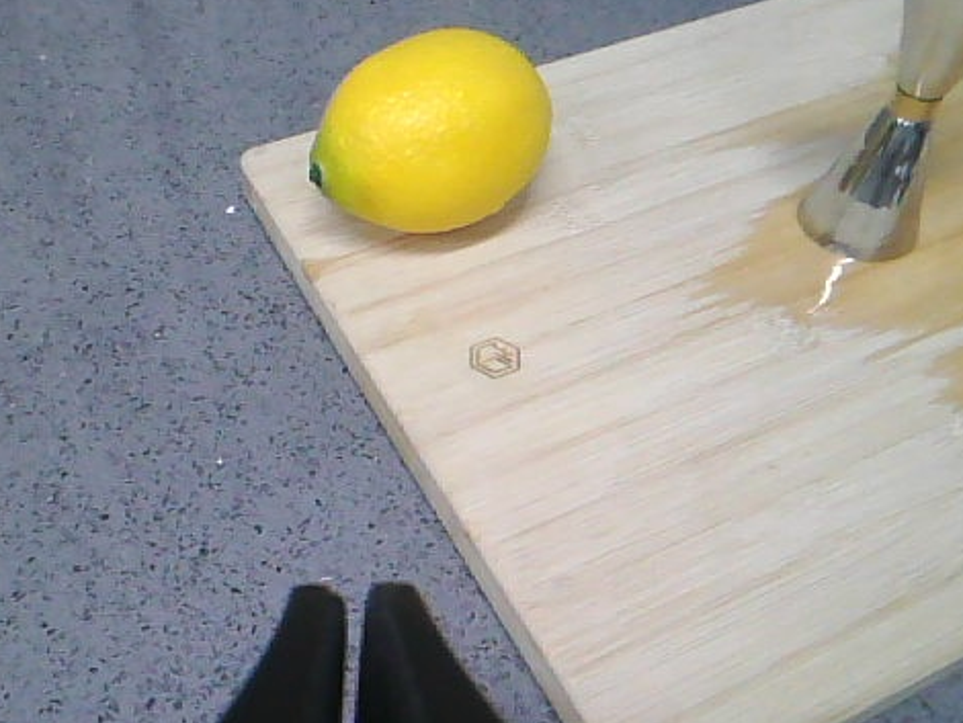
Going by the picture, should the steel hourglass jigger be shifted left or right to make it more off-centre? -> Right
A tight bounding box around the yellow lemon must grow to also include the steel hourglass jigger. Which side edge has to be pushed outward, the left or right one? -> Right
